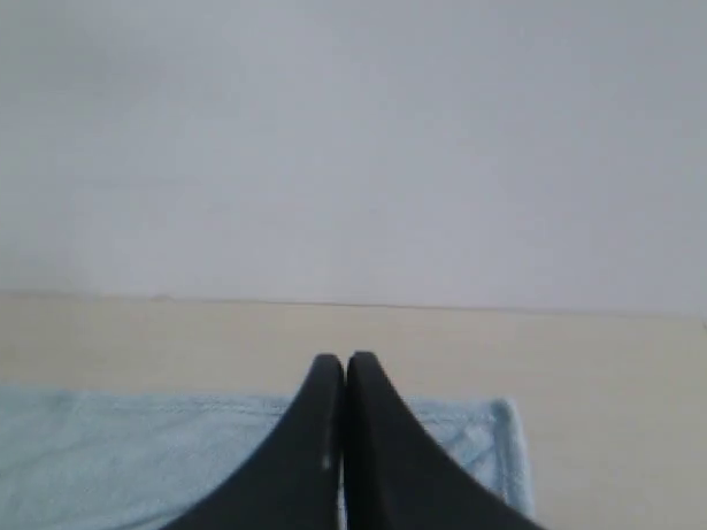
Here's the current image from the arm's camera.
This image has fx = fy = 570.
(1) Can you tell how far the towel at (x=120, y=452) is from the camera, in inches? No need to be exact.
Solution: ~19 inches
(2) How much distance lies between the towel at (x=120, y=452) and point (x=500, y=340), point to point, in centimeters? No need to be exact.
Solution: ~39 centimeters
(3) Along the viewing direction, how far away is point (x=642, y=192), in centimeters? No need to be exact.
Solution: ~54 centimeters
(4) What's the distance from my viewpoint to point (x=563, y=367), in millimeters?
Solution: ~597 millimeters
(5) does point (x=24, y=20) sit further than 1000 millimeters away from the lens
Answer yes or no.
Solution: no
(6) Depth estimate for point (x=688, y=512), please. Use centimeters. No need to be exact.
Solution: ~47 centimeters
